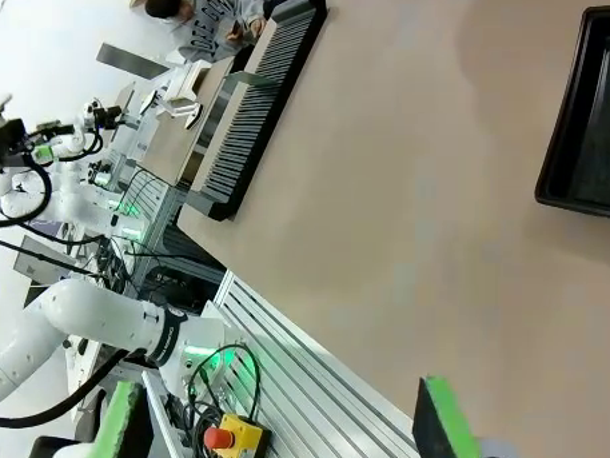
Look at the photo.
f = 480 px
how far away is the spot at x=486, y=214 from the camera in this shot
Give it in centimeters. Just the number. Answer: 41.6
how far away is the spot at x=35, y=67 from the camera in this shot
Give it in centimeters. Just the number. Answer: 419.7
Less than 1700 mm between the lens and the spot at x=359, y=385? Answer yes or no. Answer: Yes
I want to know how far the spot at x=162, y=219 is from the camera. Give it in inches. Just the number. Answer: 80.3
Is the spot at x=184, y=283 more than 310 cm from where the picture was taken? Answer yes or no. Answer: No
